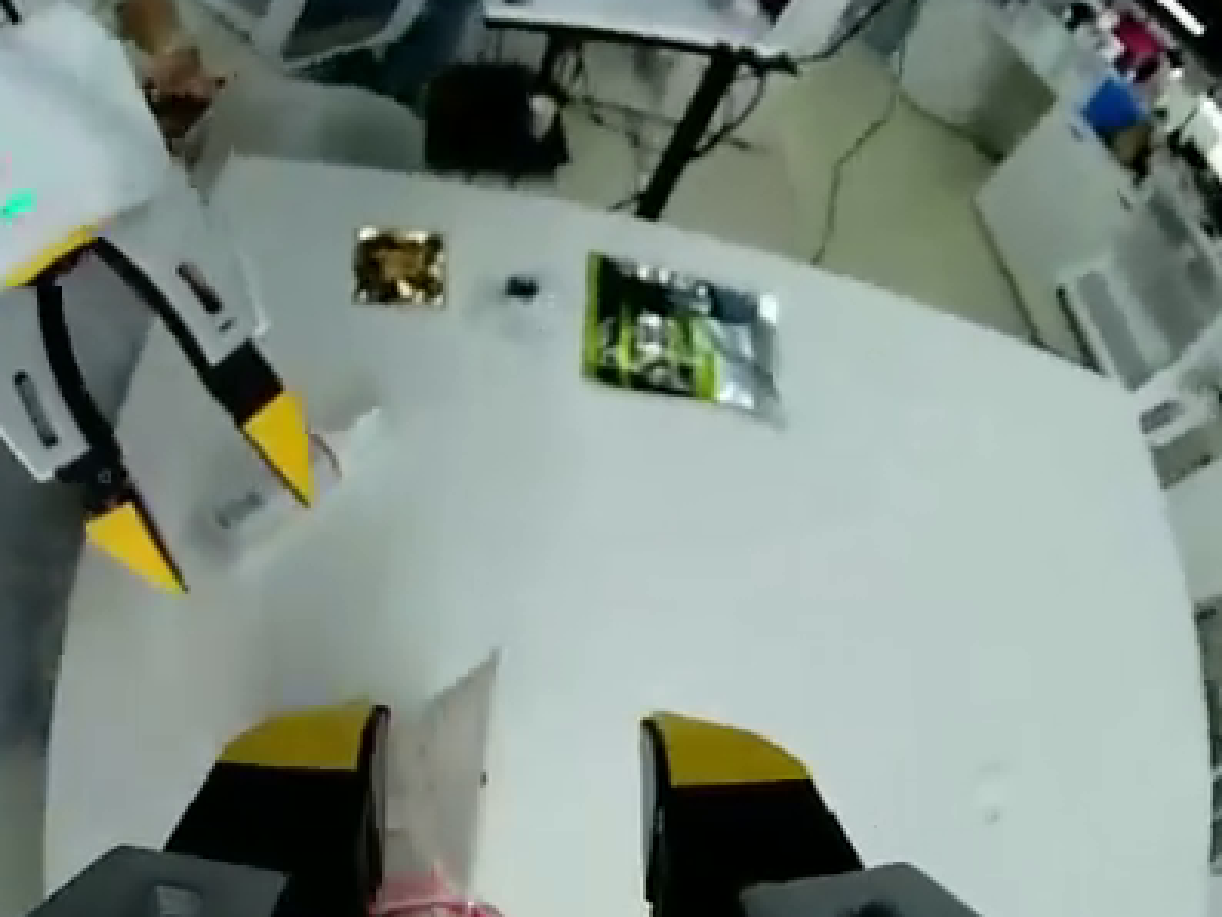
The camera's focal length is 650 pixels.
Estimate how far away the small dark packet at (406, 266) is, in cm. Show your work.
Physical span ~ 6.3 cm
Endpoints: (352, 266), (444, 266)
Span in the image = 444 - 352 = 92 px
Depth = focal length * physical span / span in the image = 650 * 6.3 / 92 = 44.5 cm
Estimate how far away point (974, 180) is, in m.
2.543
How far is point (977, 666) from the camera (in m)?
0.383
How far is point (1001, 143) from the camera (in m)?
2.614
